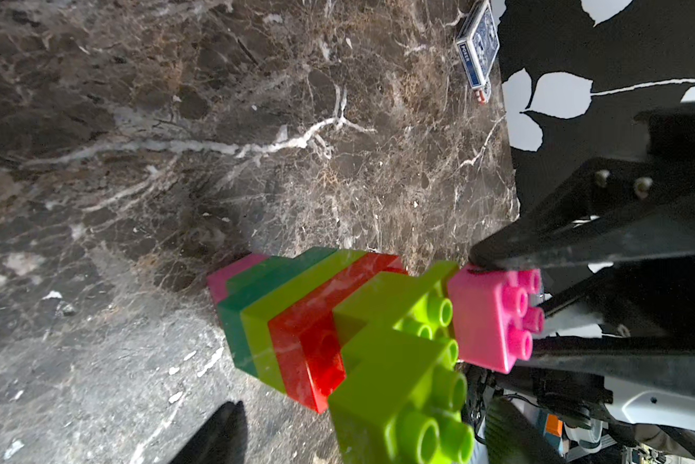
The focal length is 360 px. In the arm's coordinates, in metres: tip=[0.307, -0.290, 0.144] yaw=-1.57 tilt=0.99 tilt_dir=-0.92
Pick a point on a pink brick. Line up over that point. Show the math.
Pink brick: at (493, 323)
Where the gripper would land: (360, 414)
Error right in the picture ≈ 0.051 m
Error up in the picture ≈ 0.016 m
Picture right, in the arm's axes = (cos(yaw), sin(yaw)) = (cos(-1.57), sin(-1.57)) = (0.001, -1.000)
Picture up, in the arm's axes = (-sin(yaw), cos(yaw)) = (1.000, 0.001)
Move = error right × picture right + error up × picture up = 0.051 × (0.001, -1.000) + 0.016 × (1.000, 0.001) = (0.016, -0.051) m
Target = tip + move = (0.307, -0.290) + (0.016, -0.051) = (0.323, -0.341) m
Distance to move = √(0.016² + (-0.051)²) = 0.053 m
Lined up before the move (within 0.02 m)? 0.053 ≥ 0.02, so no
